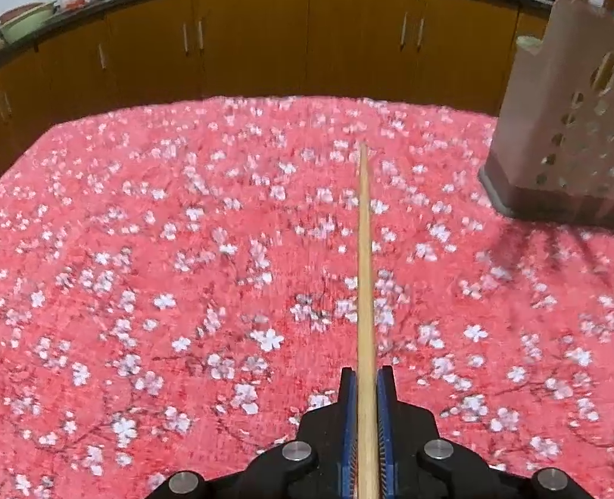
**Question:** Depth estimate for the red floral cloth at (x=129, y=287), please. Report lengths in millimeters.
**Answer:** It's roughly 177 mm from the lens.

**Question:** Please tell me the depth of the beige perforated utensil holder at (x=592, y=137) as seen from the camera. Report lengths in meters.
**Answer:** It's about 0.159 m away.

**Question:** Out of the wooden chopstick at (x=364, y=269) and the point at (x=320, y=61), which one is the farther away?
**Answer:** Probably the point at (x=320, y=61).

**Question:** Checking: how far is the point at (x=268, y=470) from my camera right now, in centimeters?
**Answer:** Its depth is about 6.6 cm.

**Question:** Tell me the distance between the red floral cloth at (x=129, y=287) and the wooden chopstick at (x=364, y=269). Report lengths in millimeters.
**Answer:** Straight line: 121 mm.

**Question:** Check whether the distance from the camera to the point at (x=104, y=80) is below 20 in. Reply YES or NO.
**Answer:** NO.

